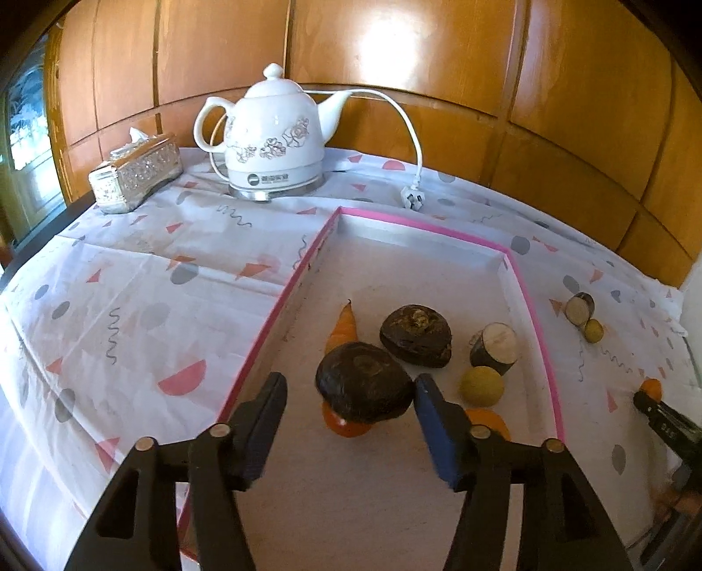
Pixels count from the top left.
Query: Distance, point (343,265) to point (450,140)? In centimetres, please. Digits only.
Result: 33.0
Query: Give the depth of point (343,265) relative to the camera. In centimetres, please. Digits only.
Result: 23.7
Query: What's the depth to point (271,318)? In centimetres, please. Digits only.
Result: 15.5
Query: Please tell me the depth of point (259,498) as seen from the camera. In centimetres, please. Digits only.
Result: 10.4
